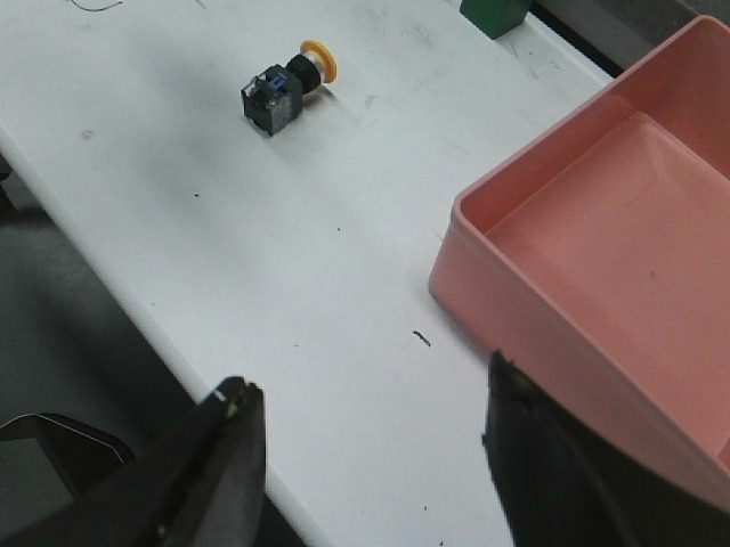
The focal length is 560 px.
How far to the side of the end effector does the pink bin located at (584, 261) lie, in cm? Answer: right by 16.7cm
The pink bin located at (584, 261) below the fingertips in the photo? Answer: no
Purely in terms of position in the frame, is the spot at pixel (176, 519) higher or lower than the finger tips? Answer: lower
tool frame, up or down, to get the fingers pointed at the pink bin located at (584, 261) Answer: down
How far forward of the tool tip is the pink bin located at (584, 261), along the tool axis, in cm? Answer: 31.1cm
